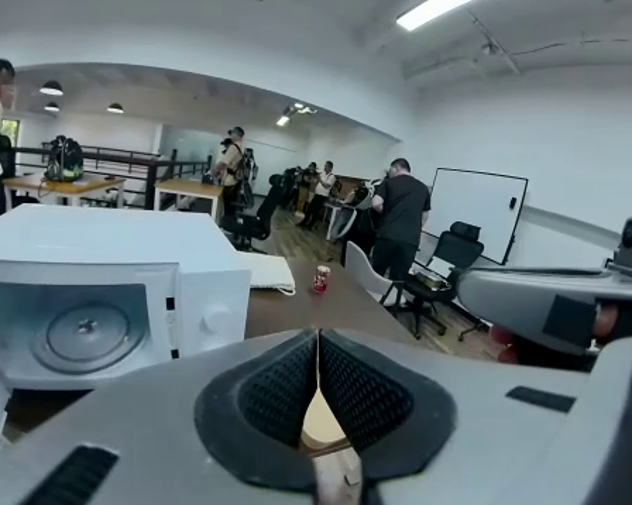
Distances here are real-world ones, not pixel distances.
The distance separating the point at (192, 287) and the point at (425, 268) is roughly two hundred thirty-nine centimetres.
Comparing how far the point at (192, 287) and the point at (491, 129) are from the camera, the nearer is the point at (192, 287).
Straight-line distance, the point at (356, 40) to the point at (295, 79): one hundred nineteen centimetres.
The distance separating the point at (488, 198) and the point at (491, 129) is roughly eighty-seven centimetres.
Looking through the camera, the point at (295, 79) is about two hundred sixteen centimetres away.
